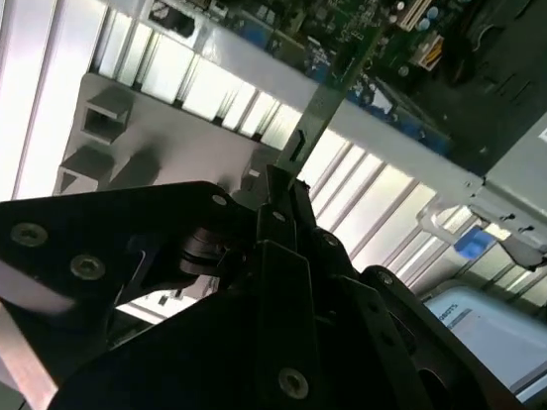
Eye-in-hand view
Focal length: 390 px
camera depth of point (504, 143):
21 cm
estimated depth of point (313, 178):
40 cm
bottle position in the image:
not in this picture
